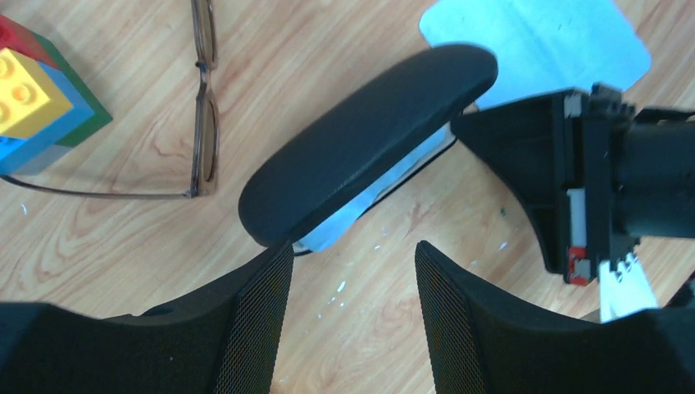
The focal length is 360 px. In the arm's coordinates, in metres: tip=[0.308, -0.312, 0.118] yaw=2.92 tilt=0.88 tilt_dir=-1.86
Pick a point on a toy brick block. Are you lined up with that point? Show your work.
Toy brick block: at (18, 38)
Spot straight below the gripper: (341, 227)
Offset right in the picture ~ -0.184 m
Offset up in the picture ~ 0.105 m
Picture right, in the arm's axes = (cos(yaw), sin(yaw)) = (cos(2.92), sin(2.92)) = (-0.976, 0.220)
Picture up, in the arm's axes = (-sin(yaw), cos(yaw)) = (-0.220, -0.976)
Move = offset right * picture right + offset up * picture up = -0.184 * (-0.976, 0.220) + 0.105 * (-0.220, -0.976) = (0.156, -0.143) m
Goal = tip + move = (0.308, -0.312) + (0.156, -0.143) = (0.464, -0.455) m
Distance to move = sqrt(0.156**2 + (-0.143)**2) = 0.212 m
Lined up (within 0.02 m)? 0.212 >= 0.02, so no
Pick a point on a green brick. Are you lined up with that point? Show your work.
Green brick: at (102, 118)
Spot straight below the gripper: (341, 227)
Offset right in the picture ~ -0.157 m
Offset up in the picture ~ 0.070 m
Picture right, in the arm's axes = (cos(yaw), sin(yaw)) = (cos(2.92), sin(2.92)) = (-0.976, 0.220)
Picture up, in the arm's axes = (-sin(yaw), cos(yaw)) = (-0.220, -0.976)
Move = offset right * picture right + offset up * picture up = -0.157 * (-0.976, 0.220) + 0.070 * (-0.220, -0.976) = (0.138, -0.103) m
Goal = tip + move = (0.308, -0.312) + (0.138, -0.103) = (0.446, -0.415) m
Distance to move = sqrt(0.138**2 + (-0.103)**2) = 0.172 m
Lined up (within 0.02 m)? 0.172 >= 0.02, so no
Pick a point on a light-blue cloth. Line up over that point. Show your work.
Light-blue cloth: at (565, 44)
Spot straight below the gripper: (341, 227)
Offset right in the picture ~ 0.167 m
Offset up in the picture ~ 0.139 m
Picture right, in the arm's axes = (cos(yaw), sin(yaw)) = (cos(2.92), sin(2.92)) = (-0.976, 0.220)
Picture up, in the arm's axes = (-sin(yaw), cos(yaw)) = (-0.220, -0.976)
Move = offset right * picture right + offset up * picture up = 0.167 * (-0.976, 0.220) + 0.139 * (-0.220, -0.976) = (-0.194, -0.099) m
Goal = tip + move = (0.308, -0.312) + (-0.194, -0.099) = (0.114, -0.411) m
Distance to move = sqrt((-0.194)**2 + (-0.099)**2) = 0.218 m
Lined up before the move (within 0.02 m)? 0.218 >= 0.02, so no
